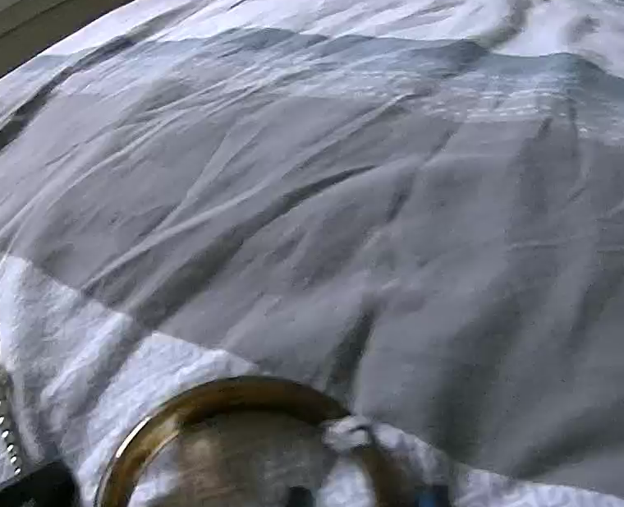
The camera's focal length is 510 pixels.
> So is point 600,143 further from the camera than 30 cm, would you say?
Nope
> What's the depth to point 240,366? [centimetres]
13.4 cm
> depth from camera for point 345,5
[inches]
17.0 in
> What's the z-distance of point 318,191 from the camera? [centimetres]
19.1 cm
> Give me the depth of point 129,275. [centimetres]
17.4 cm
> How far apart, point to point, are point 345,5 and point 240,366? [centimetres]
40.0 cm
